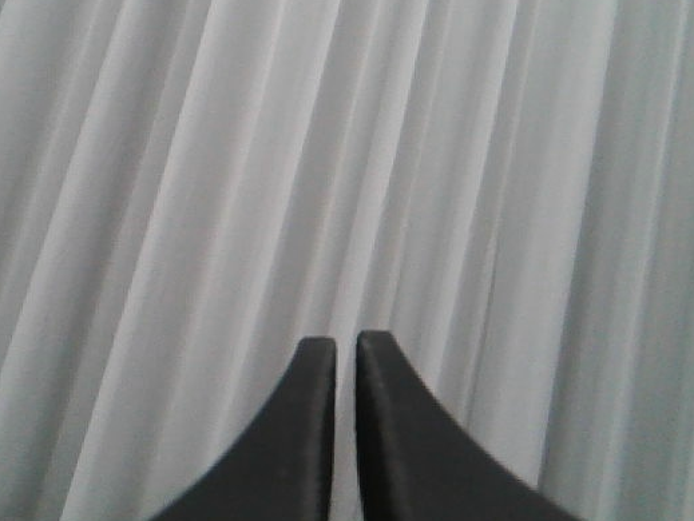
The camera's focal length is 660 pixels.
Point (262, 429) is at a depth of 0.09 m.
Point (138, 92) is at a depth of 0.91 m.
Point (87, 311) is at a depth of 0.86 m.
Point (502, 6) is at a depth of 0.98 m.
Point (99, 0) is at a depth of 0.92 m.
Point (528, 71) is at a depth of 0.98 m.
